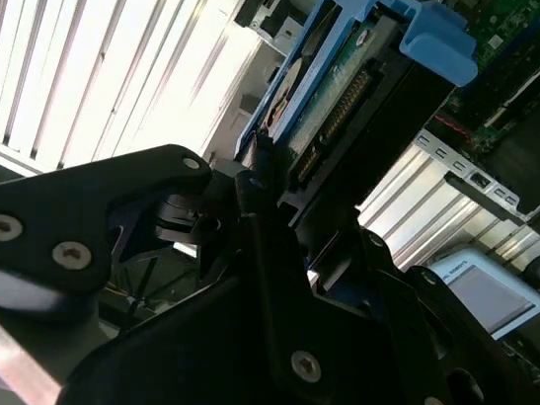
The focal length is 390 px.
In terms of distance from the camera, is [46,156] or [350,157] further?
[46,156]

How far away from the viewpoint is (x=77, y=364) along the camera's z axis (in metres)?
0.06

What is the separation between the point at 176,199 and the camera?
10.6 centimetres

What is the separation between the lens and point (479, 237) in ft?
2.01

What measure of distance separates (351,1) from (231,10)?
35.3cm

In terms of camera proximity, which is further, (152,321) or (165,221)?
(165,221)

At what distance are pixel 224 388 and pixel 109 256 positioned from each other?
0.102 feet

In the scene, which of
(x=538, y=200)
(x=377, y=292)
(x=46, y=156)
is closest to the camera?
(x=377, y=292)

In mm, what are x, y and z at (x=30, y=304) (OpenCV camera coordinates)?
(-39, 17, 63)

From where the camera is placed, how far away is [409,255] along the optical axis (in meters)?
0.64

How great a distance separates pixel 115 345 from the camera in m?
0.06

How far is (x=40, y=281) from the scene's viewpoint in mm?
62

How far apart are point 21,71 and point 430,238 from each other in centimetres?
63.0

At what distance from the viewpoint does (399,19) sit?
0.11 metres

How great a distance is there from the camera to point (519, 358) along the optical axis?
6.149ft

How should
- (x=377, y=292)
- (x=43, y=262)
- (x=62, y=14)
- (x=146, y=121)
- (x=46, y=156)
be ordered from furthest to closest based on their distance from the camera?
(x=46, y=156), (x=146, y=121), (x=62, y=14), (x=377, y=292), (x=43, y=262)

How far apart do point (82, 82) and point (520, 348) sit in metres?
2.17

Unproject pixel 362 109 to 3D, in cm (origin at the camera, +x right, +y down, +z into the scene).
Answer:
(2.6, -2.6, 11.0)

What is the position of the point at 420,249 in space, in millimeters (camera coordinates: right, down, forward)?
(243, 76, 632)

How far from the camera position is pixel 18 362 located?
0.202ft

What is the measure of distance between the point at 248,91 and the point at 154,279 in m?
1.35

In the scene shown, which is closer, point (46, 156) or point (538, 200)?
point (538, 200)

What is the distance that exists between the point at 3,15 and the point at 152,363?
1.844 feet
